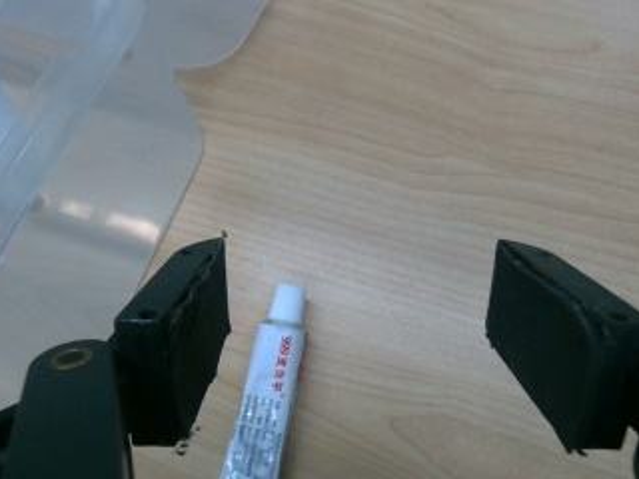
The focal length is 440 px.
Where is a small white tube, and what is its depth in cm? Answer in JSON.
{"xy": [254, 450], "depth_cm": 16.9}
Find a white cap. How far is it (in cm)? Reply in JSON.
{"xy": [288, 304], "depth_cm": 18.5}
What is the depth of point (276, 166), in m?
0.23
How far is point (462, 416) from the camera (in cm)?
18.3
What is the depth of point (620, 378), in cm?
6.7
